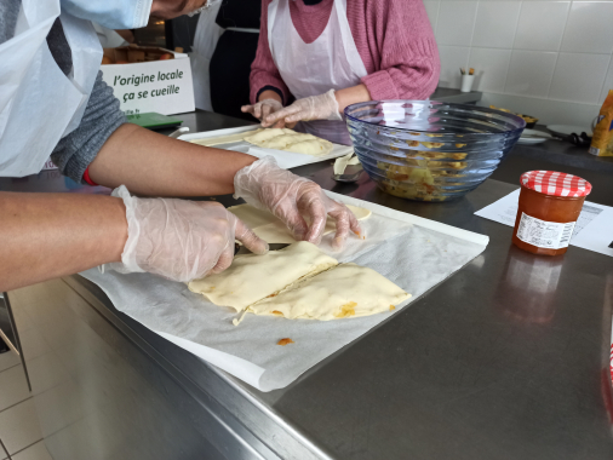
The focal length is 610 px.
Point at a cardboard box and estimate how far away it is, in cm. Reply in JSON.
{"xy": [149, 79], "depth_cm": 127.7}
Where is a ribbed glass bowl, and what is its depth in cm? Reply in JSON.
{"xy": [430, 145], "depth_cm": 78.3}
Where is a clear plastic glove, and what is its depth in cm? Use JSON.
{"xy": [181, 237], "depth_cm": 58.5}
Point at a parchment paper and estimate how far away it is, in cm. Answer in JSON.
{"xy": [310, 338], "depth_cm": 53.4}
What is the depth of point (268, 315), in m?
0.564
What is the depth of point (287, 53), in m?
1.297
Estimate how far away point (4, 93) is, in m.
0.590
